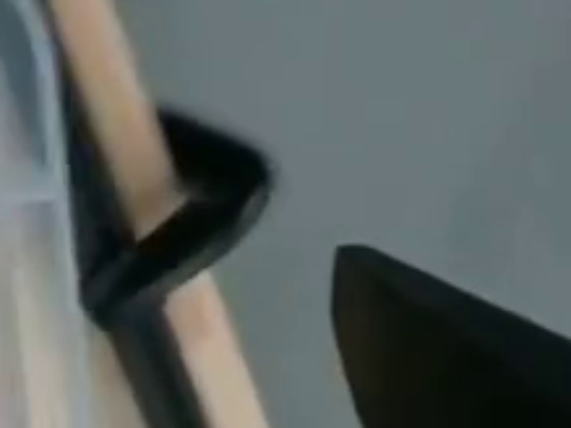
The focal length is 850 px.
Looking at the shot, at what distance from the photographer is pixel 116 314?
30.0 cm

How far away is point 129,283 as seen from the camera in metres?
0.297

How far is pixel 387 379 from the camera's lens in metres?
0.099

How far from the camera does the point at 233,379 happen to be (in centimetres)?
35.4

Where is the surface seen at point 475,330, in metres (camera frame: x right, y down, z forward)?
(0.017, 0.011, 0.088)

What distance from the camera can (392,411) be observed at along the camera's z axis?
0.324 feet

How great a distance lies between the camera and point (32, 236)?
0.971ft

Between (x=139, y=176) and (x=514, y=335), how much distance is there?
228 mm

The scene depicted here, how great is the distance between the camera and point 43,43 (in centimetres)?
27.3

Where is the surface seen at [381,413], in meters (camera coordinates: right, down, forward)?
(0.010, 0.022, 0.102)

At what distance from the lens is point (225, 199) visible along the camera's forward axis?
0.988 feet

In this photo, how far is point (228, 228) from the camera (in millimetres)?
291

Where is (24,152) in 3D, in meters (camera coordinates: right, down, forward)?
(-0.090, -0.021, 0.285)
